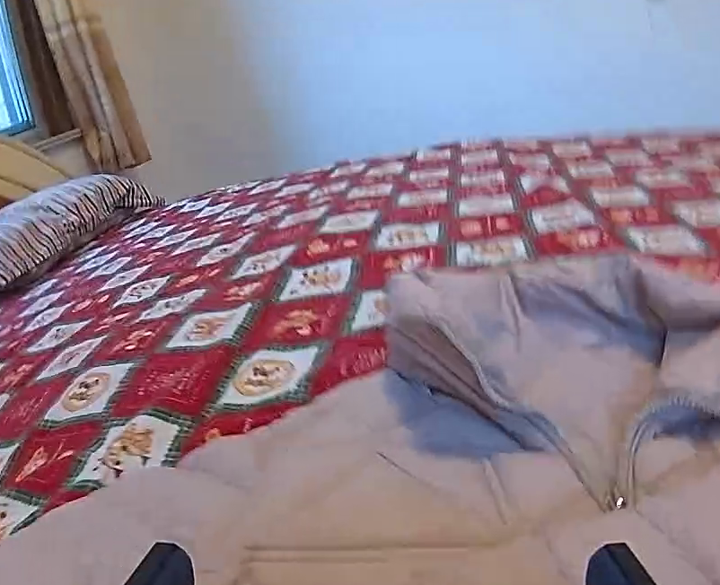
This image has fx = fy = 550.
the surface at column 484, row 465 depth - 26 centimetres
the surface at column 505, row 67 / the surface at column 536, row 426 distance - 196 centimetres
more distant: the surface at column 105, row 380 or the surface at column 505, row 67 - The surface at column 505, row 67
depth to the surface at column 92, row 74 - 168 centimetres
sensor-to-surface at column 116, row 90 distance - 177 centimetres
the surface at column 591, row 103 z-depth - 193 centimetres
